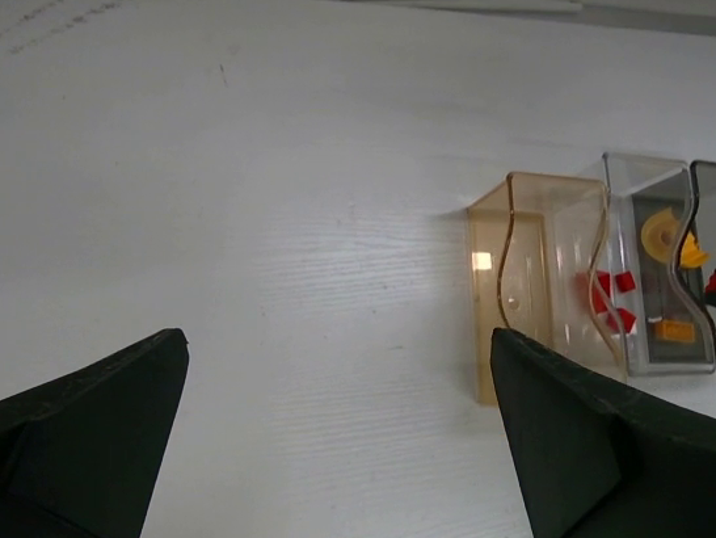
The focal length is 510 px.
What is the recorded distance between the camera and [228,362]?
0.330m

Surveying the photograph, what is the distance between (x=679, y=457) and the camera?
0.063 metres

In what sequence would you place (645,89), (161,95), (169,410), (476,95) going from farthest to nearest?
(645,89) → (476,95) → (161,95) → (169,410)

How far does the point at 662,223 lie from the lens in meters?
0.420

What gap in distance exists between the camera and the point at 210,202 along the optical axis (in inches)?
13.65

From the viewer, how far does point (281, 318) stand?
34.5cm

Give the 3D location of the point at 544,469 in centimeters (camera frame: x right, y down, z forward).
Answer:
(4.0, 4.3, 10.8)

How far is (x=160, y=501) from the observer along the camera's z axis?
0.992 ft

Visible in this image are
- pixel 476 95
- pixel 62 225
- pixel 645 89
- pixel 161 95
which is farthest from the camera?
pixel 645 89

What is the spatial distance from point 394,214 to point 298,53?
0.462 ft

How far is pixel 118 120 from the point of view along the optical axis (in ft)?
1.115

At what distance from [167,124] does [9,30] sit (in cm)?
11.2

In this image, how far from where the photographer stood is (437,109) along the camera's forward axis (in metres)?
0.413

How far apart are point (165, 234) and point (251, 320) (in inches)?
3.11

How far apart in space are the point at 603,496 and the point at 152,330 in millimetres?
292

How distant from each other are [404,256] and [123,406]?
285mm

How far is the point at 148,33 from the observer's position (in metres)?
0.357

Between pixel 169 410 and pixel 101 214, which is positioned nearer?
pixel 169 410

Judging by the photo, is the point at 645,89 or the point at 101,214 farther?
the point at 645,89

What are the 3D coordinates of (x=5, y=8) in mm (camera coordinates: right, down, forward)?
(-228, -169, 333)

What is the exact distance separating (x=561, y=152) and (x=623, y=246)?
9.6cm

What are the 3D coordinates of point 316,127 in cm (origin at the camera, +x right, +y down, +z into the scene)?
(-3.0, -10.3, 38.0)

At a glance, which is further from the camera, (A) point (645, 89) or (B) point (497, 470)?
(A) point (645, 89)
